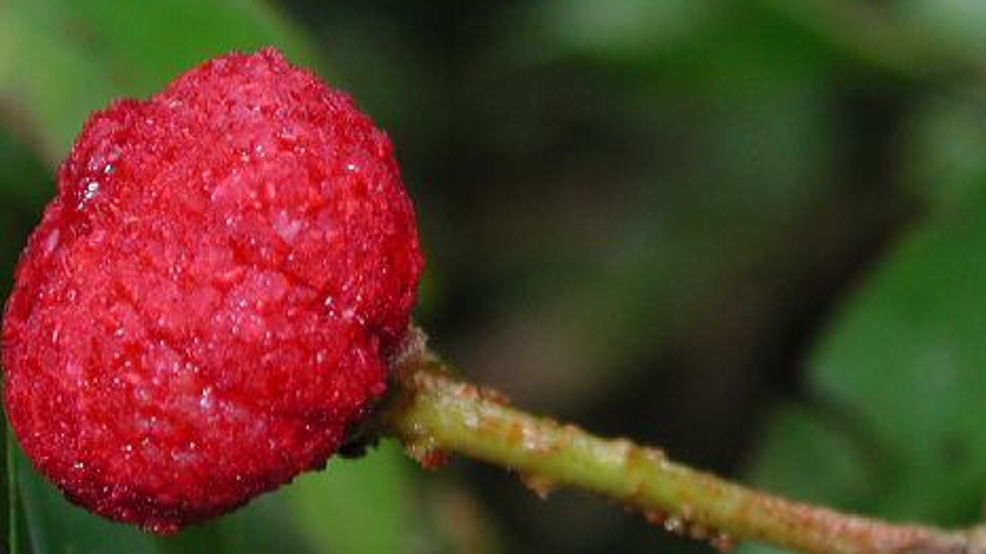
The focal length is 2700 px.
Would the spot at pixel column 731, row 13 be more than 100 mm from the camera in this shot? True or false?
True
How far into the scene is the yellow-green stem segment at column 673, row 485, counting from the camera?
Around 76 mm
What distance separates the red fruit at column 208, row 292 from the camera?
Around 76 mm
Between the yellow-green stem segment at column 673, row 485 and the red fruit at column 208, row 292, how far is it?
Around 14 mm
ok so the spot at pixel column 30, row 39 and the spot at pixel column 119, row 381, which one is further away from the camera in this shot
The spot at pixel column 30, row 39
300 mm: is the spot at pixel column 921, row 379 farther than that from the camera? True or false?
False
